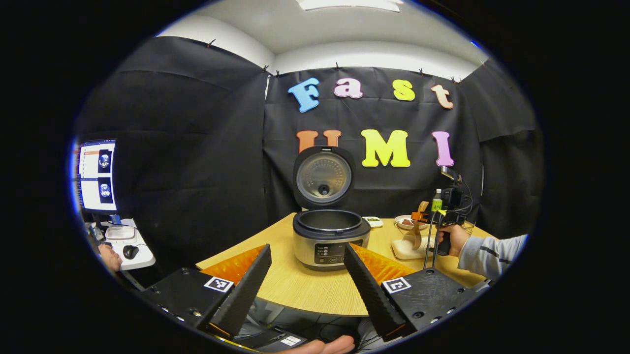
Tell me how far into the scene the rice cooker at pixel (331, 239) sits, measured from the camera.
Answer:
34.4 cm.
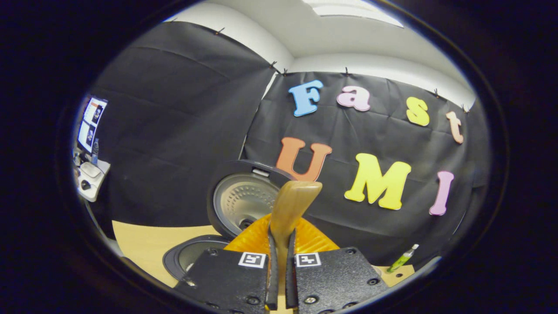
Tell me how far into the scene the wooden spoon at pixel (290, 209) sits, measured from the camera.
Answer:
10.2 cm.
